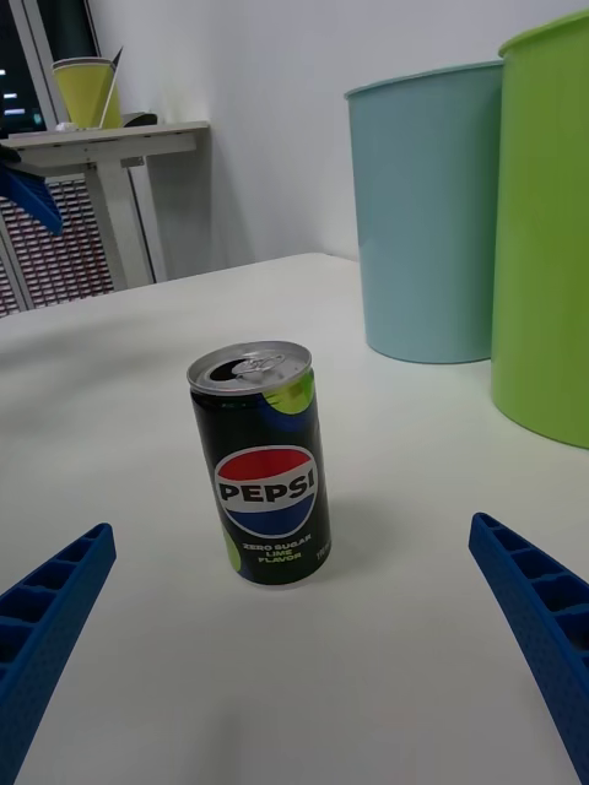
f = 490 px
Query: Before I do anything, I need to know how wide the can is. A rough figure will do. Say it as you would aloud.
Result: Five centimetres.
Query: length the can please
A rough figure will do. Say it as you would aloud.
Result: Eleven centimetres.
